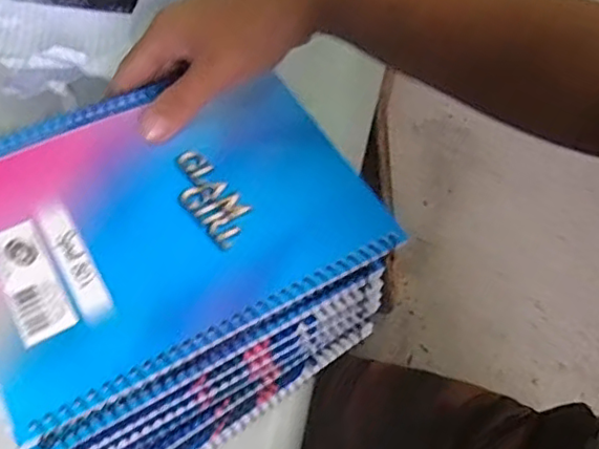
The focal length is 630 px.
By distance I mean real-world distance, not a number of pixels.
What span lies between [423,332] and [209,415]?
972 millimetres

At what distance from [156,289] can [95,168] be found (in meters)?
0.078

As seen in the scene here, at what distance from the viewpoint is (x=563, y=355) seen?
4.097ft

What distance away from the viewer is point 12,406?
26.1cm

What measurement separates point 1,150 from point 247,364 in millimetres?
176

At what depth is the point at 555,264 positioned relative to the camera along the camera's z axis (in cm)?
136.6

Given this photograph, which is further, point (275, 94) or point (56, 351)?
point (275, 94)

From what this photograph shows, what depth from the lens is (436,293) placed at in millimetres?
1304

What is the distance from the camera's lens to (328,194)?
0.331 m

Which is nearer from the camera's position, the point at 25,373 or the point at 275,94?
the point at 25,373

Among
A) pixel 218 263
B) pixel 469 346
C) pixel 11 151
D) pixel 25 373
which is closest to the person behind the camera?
pixel 25 373

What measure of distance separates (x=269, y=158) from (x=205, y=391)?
0.126 m

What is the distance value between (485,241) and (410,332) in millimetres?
273

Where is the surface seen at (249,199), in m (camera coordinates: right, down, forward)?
(-0.026, -0.013, 0.323)

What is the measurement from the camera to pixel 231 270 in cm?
30.0

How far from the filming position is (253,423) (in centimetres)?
35.7

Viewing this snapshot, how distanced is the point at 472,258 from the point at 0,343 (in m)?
1.178

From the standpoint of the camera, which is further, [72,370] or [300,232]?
[300,232]

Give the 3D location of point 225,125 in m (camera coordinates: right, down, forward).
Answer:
(-0.041, -0.054, 0.344)

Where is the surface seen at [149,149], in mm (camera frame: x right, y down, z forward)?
(-80, -40, 334)

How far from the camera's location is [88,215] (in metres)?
0.313

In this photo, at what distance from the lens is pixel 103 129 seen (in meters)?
0.338

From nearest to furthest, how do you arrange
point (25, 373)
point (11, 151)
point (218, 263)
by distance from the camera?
point (25, 373) < point (218, 263) < point (11, 151)
